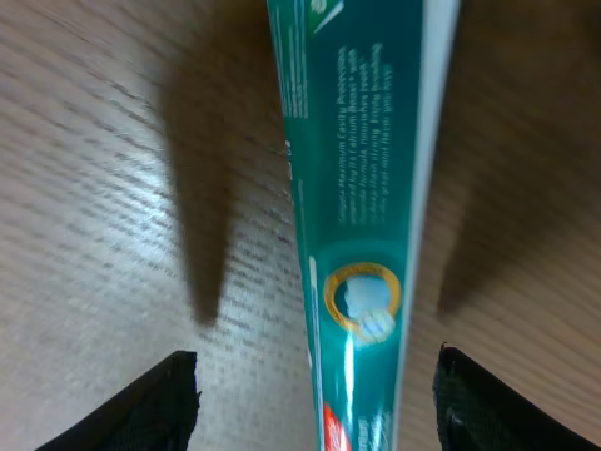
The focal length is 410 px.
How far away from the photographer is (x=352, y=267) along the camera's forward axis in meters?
0.08

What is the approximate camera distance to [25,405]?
11.7 cm

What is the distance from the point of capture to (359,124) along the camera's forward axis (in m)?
0.07

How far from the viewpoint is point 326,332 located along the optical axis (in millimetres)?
84

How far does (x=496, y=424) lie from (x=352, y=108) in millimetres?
54

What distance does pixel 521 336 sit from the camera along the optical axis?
4.33 inches

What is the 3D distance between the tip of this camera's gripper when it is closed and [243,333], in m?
0.02

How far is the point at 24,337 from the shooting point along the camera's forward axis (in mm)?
105

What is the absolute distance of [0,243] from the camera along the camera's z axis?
0.302ft

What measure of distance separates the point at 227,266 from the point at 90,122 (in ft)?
0.14

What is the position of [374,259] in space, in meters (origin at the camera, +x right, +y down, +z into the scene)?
(0.014, 0.006, 0.075)

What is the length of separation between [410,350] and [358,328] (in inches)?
1.45

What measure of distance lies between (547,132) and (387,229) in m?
0.04

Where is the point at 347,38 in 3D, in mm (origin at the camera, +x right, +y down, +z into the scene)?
(7, -28, 61)

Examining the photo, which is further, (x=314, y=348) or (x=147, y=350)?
(x=147, y=350)

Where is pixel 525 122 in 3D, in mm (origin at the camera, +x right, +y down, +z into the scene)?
(46, -21, 82)

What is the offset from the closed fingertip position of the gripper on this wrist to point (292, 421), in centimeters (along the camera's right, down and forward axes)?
(-0.3, 2.6, 2.8)

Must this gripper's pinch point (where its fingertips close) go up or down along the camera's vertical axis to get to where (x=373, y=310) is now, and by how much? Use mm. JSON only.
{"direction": "up", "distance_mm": 17}

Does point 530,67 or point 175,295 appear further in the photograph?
point 175,295

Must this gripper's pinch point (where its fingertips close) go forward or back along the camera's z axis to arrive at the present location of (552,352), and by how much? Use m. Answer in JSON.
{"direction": "forward", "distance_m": 0.018}

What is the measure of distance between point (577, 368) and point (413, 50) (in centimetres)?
10.9

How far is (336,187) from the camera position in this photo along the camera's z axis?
7.1 centimetres

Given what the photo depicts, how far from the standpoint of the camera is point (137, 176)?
0.281 feet
